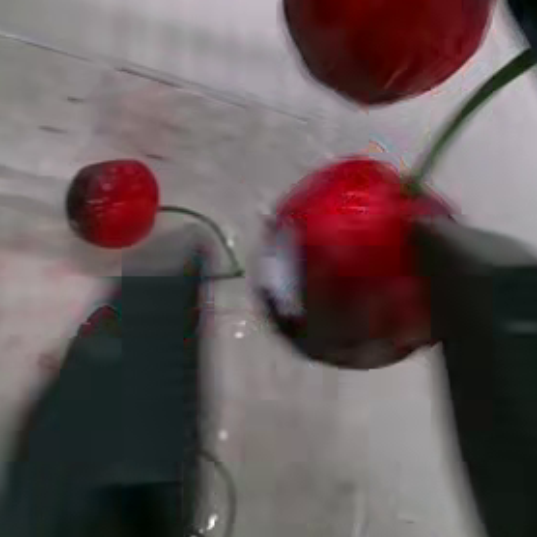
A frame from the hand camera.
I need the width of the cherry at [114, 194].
1.2 inches.
